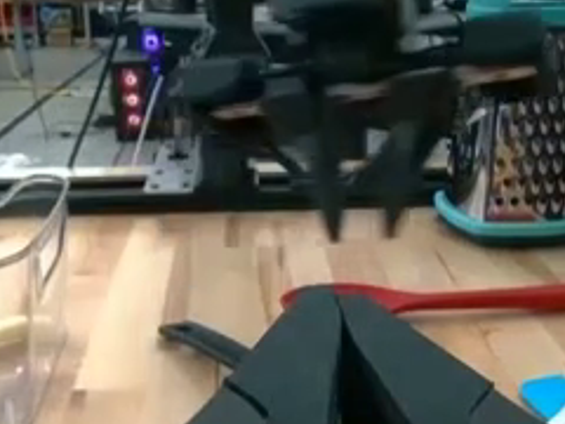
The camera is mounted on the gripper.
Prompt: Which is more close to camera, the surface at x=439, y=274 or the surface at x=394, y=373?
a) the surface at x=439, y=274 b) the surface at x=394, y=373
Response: b)

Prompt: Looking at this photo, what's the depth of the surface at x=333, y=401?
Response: 3 inches

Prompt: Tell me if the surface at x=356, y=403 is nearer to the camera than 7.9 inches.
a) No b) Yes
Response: b)

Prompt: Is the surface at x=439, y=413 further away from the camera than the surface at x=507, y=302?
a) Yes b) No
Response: b)

